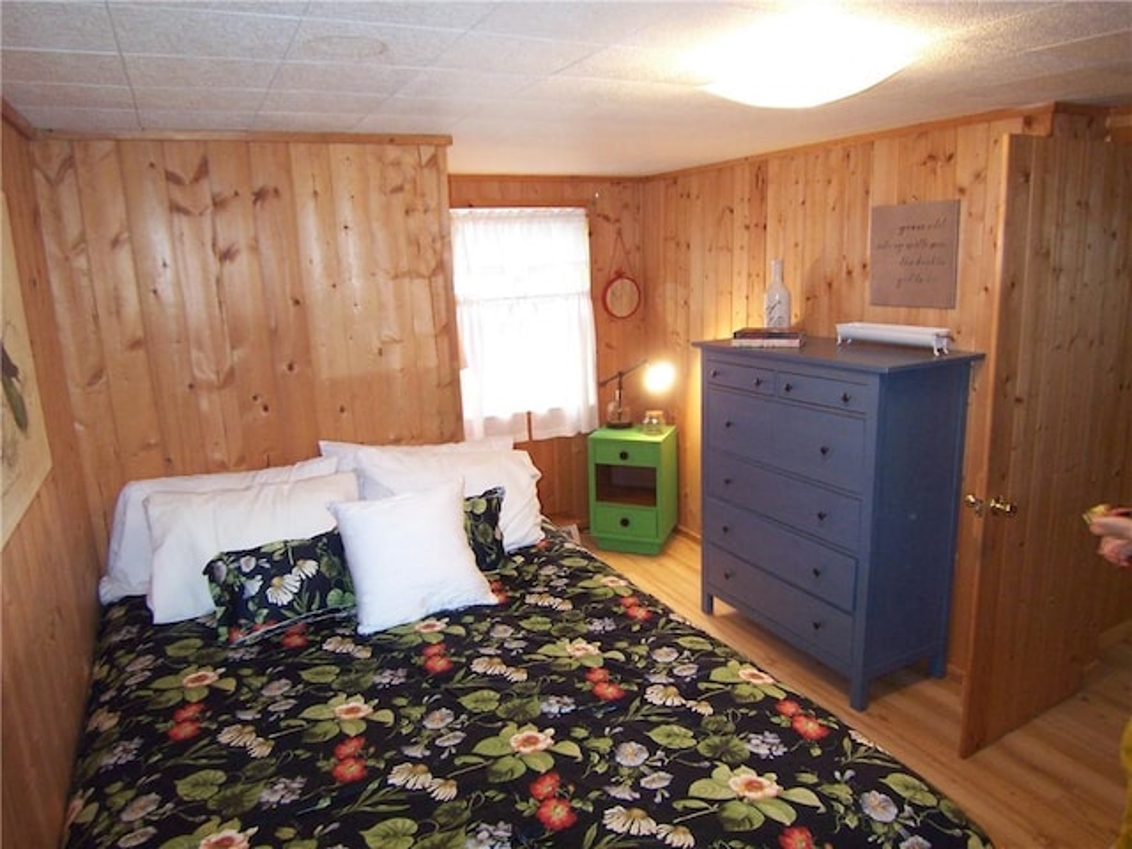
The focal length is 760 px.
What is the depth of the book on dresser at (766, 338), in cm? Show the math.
Opposite edges: (731, 336), (802, 339)
Physical size ≈ 30.2 cm
Apparent size = sqrt((802 - 731)^2 + (339 - 336)^2) = 71 px
Distance from the camera = focal length * physical size / apparent size = 760 * 30.2 / 71 = 323.3 cm
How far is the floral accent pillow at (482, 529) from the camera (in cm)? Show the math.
Opposite edges: (485, 491), (487, 571)
Physical size ≈ 27.1 cm
Apparent size = sqrt((487 - 485)^2 + (571 - 491)^2) = 80 px
Distance from the camera = focal length * physical size / apparent size = 760 * 27.1 / 80 = 257.4 cm
